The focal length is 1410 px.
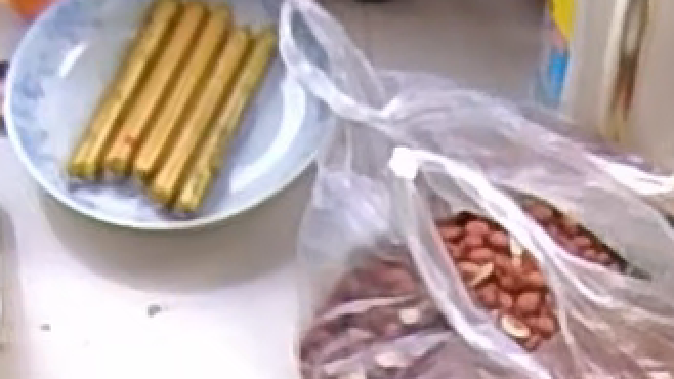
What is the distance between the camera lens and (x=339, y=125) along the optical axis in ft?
2.450

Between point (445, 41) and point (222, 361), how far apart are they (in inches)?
10.05

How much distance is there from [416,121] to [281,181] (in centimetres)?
10.4

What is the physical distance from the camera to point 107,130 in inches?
32.17

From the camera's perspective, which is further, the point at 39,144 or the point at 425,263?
the point at 39,144

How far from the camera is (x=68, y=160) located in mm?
814

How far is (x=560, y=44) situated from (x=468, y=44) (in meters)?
0.135

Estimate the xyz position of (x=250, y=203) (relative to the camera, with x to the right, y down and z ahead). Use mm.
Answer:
(-48, 8, 789)

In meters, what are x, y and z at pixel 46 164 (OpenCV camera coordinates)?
(-0.166, -0.014, 0.823)

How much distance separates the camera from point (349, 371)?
0.720 m

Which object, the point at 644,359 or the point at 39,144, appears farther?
the point at 39,144

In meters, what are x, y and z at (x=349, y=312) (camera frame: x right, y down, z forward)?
(0.006, 0.064, 0.731)

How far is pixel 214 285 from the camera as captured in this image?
0.826 metres

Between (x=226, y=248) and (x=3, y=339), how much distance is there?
0.132m

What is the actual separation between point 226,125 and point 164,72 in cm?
5.5

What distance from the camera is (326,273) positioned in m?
0.745

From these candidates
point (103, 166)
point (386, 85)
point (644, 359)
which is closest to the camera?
point (644, 359)

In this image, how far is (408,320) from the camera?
0.720m

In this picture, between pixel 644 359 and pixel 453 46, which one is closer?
pixel 644 359

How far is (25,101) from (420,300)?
0.886 ft

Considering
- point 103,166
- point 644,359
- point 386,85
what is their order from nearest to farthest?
1. point 644,359
2. point 386,85
3. point 103,166

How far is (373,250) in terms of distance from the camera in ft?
2.395

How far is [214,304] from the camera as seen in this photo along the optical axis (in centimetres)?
80.1
